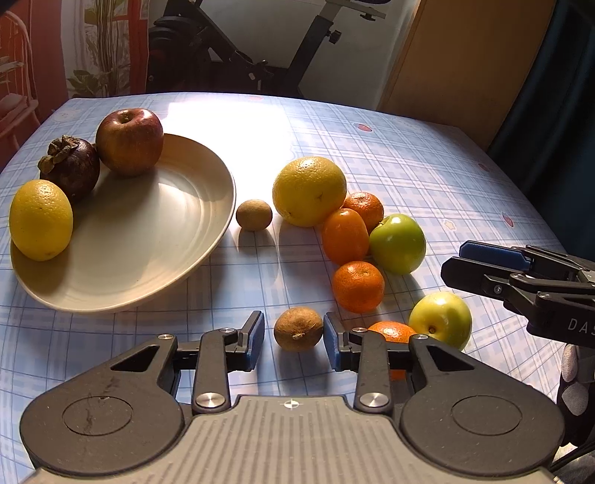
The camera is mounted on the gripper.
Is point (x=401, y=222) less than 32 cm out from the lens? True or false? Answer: true
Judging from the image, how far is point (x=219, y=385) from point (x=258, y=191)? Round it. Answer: around 19 cm
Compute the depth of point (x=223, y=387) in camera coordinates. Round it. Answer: around 7 cm
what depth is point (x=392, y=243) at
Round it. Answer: around 19 cm
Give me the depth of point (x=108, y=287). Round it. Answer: around 15 cm
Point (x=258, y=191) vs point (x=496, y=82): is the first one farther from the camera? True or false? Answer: false
